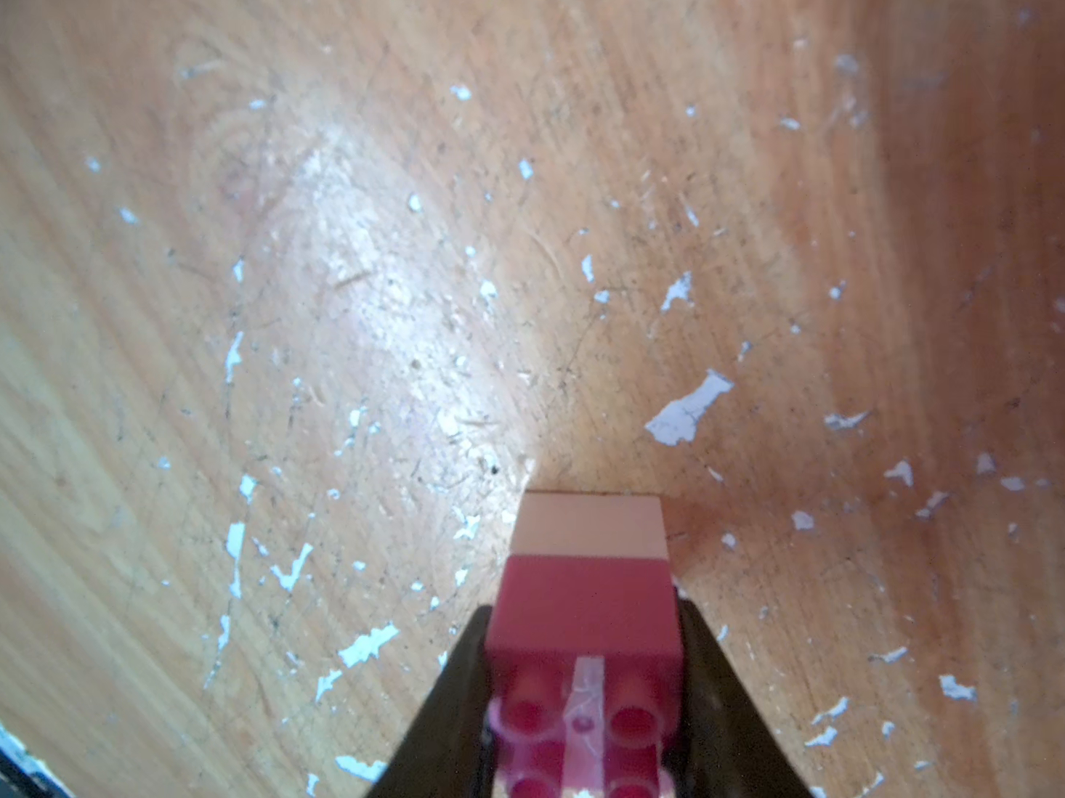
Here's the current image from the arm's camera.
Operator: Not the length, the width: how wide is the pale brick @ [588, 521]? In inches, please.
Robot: 0.5 inches wide.
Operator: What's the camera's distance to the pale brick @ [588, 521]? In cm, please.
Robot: It's about 9.7 centimetres away.
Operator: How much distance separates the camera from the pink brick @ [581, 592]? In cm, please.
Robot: Around 8.4 centimetres.
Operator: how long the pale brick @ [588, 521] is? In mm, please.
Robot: About 29 millimetres, I think.
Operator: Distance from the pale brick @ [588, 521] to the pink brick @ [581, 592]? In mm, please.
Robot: About 15 millimetres.
